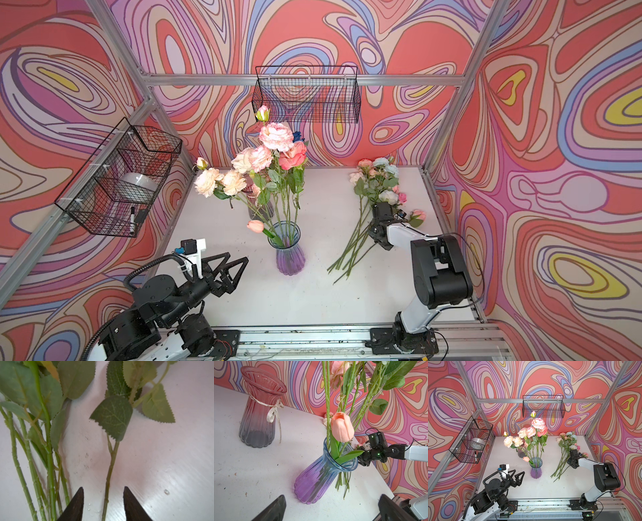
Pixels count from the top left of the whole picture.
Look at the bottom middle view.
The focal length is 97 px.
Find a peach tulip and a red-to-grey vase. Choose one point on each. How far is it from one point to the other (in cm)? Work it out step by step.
Peach tulip: pixel (342, 426), depth ≈ 12.9 cm
Red-to-grey vase: pixel (260, 410), depth ≈ 26.9 cm
Gap in the image plane ≈ 22.3 cm
Depth gap = 26.9 - 12.9 = 14.0 cm
Total distance = √(gap in the image plane² + depth gap²) = √(22.3² + 14.0²) = 26.3 cm
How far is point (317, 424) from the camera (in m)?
0.683
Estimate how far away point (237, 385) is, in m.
0.476
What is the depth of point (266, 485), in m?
0.296
